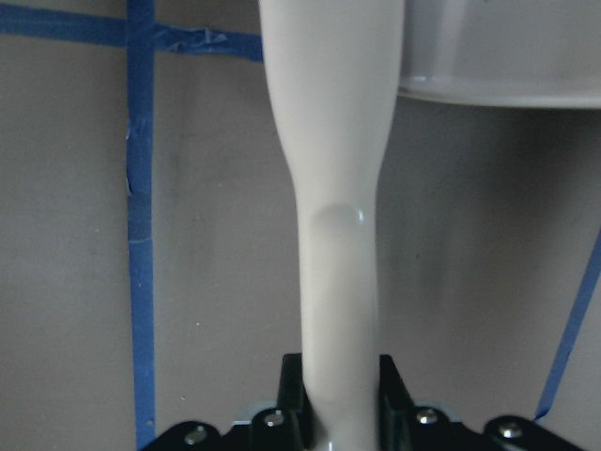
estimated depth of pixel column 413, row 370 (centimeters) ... 24
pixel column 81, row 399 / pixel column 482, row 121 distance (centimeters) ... 24
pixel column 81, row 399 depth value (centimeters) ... 22
